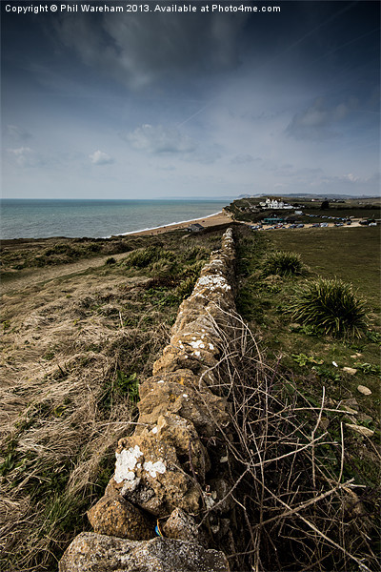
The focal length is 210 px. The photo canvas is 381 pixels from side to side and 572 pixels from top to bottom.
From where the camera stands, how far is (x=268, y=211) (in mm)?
59375

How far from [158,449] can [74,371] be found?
2368 mm

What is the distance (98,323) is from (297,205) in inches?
3410

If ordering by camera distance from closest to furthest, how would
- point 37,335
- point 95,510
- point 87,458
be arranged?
point 95,510 < point 87,458 < point 37,335

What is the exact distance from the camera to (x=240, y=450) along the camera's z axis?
1625 mm

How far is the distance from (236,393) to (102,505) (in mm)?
1326

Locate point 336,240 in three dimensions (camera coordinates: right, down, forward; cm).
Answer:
(890, -276, 1298)

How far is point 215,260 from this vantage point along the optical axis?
683 centimetres

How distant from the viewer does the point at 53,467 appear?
2018 millimetres

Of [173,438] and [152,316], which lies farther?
[152,316]

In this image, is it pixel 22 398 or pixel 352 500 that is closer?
pixel 352 500

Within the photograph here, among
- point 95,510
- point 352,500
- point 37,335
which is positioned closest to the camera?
point 95,510

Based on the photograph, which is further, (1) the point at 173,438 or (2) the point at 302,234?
(2) the point at 302,234

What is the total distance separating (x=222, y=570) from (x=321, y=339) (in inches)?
141

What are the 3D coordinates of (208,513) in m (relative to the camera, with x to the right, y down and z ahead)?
(0.09, 1.20, 1.12)

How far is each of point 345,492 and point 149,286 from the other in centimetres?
606

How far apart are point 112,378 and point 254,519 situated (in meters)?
2.24

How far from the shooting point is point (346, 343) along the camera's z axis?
12.0 feet

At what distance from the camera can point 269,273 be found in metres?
7.30

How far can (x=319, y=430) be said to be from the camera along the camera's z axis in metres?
2.22

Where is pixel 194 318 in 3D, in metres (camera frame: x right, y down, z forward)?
(0.07, 0.52, 3.35)

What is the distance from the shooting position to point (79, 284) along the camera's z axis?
8.20 m

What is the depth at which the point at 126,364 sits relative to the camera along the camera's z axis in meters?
3.34
